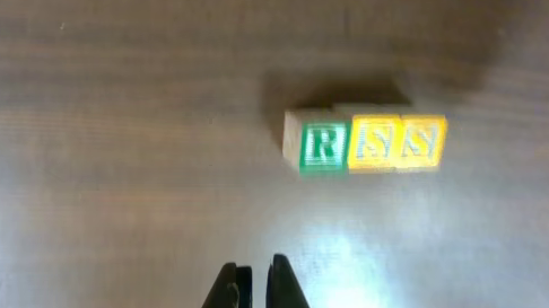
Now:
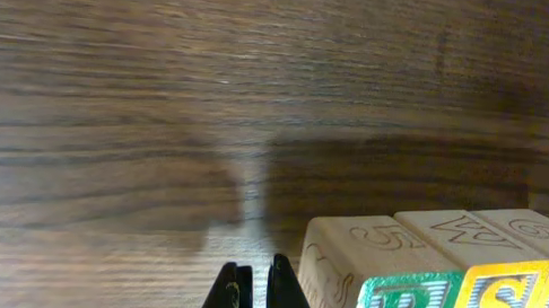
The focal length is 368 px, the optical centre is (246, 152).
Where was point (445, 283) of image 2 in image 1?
[344, 127]
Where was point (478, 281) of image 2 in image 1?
[361, 127]
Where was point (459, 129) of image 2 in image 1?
[361, 62]
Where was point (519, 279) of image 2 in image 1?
[384, 127]
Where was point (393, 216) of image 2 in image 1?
[331, 107]
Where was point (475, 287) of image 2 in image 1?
[360, 129]
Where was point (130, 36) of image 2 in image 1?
[199, 26]
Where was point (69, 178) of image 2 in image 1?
[175, 89]
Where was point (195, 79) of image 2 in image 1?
[227, 43]
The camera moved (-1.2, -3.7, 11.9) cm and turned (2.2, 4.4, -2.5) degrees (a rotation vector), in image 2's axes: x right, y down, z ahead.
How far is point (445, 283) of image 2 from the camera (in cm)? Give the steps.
Match in image 1: (344, 127)
Lens distortion: small
Corrected for the turn = (344, 127) rotated by (-2.2, -4.4, 2.5) degrees = (315, 145)
Shift in y = 145 − 283 = -138 px
Pixels from centre = 145 − 152 = -7 px
Depth = (focal length × move down − pixels from centre × move ahead) ÷ shift = (368 × (-3.7) − (-7) × 11.9) ÷ (-138) = (-1361.6 − (-83.3)) ÷ (-138) = -1278.3 ÷ (-138) = 9.3 cm
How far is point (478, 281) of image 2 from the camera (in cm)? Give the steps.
Match in image 1: (361, 127)
Lens distortion: small
Corrected for the turn = (361, 127) rotated by (-2.2, -4.4, 2.5) degrees = (331, 146)
Shift in x = 331 − 478 = -147 px
Pixels from centre = 331 − 246 = 85 px
Depth = (focal length × move right − pixels from centre × move ahead) ÷ shift = (368 × (-1.2) − 85 × 11.9) ÷ (-147) = (-441.6 − 1011.5) ÷ (-147) = -1453.1 ÷ (-147) = 9.9 cm
